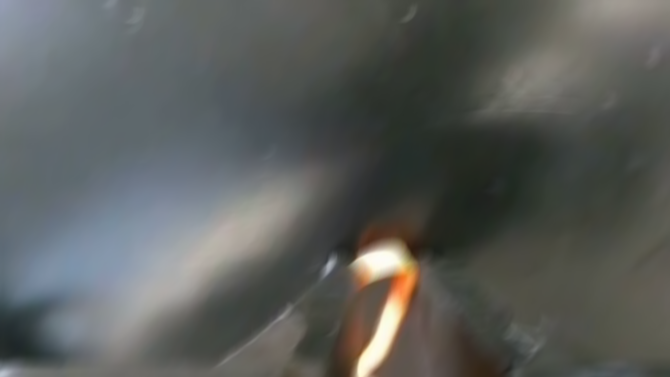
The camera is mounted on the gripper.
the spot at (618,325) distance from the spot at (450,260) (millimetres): 44
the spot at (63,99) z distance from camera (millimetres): 98
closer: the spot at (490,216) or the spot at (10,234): spot at (490,216)
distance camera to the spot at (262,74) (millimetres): 89
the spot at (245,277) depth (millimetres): 112
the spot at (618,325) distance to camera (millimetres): 101
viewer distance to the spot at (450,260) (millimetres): 100
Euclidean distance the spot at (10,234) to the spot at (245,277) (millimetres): 64
